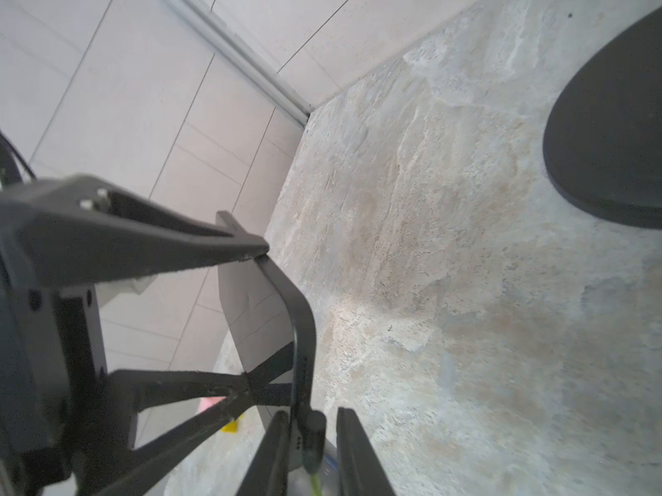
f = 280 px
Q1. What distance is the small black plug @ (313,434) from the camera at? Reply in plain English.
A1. The depth is 0.080 m.

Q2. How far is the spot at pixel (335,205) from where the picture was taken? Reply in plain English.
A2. 0.340 m.

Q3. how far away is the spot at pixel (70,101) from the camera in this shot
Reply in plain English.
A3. It's 0.362 m away.

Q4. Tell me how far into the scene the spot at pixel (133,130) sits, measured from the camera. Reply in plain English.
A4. The camera is 0.407 m from the spot at pixel (133,130).

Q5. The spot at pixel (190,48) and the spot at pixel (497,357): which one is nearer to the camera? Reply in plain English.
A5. Pretty sure it's the spot at pixel (497,357).

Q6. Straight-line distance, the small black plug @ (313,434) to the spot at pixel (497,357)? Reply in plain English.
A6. Somewhere around 0.127 m.

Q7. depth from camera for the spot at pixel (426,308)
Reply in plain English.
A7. Close to 0.202 m.

